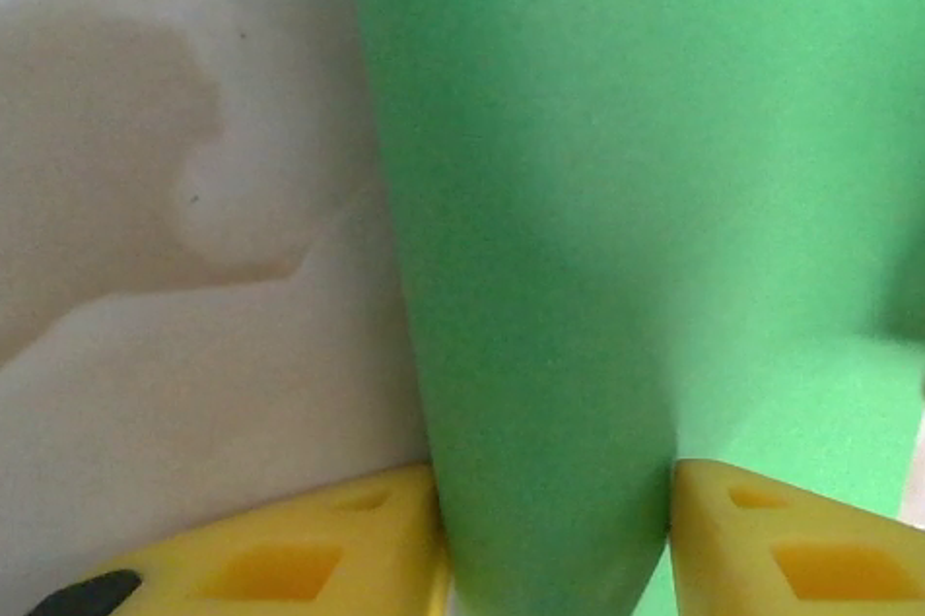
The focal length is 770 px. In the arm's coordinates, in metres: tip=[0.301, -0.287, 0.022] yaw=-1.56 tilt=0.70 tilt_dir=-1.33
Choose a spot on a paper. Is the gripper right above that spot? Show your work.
Paper: pixel (681, 94)
Going straight down, the gripper lands at: (557, 495)
Offset right in the image ≈ 0.006 m
Offset up in the image ≈ 0.050 m
Image right, in the arm's axes = (cos(yaw), sin(yaw)) = (cos(-1.56), sin(-1.56)) = (0.011, -1.000)
Image up, in the arm's axes = (-sin(yaw), cos(yaw)) = (1.000, 0.011)
Move = offset right × image right + offset up × image up = 0.006 × (0.011, -1.000) + 0.050 × (1.000, 0.011) = (0.050, -0.005) m
Target = tip + move = (0.301, -0.287) + (0.050, -0.005) = (0.351, -0.292) m
Distance to move = √(0.050² + (-0.005)²) = 0.050 m
Lined up (within 0.02 m)? 0.050 ≥ 0.02, so no
